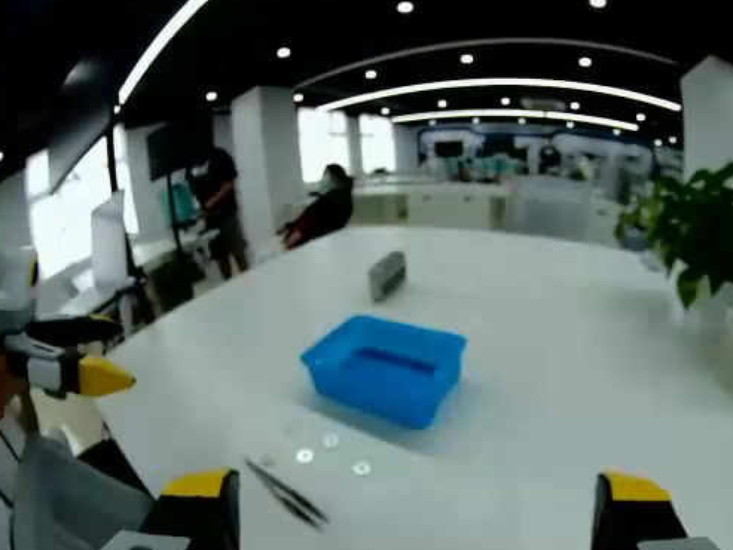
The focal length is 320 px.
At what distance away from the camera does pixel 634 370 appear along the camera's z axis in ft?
1.007

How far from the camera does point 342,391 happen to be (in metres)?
0.338

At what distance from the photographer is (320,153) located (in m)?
4.984

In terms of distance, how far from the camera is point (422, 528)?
0.611 ft

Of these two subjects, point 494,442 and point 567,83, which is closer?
point 494,442

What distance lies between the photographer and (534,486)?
200 mm

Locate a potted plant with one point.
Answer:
(711,241)

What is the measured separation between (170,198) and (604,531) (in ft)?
6.276

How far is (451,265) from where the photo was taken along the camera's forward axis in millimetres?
739

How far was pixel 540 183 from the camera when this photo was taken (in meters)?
1.441

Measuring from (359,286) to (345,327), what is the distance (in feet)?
0.808

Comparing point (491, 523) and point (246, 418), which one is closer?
point (491, 523)

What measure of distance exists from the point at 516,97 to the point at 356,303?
5596 millimetres

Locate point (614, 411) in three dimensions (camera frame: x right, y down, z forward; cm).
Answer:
(28.4, 15.0, 25.4)

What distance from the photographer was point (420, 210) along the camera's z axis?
2.789 meters

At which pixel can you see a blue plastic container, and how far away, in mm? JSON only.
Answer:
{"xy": [385, 364], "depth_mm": 396}

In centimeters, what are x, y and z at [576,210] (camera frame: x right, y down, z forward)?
(105.9, -37.7, 135.1)

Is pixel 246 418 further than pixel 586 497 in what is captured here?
Yes

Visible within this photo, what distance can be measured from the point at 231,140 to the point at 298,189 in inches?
49.90
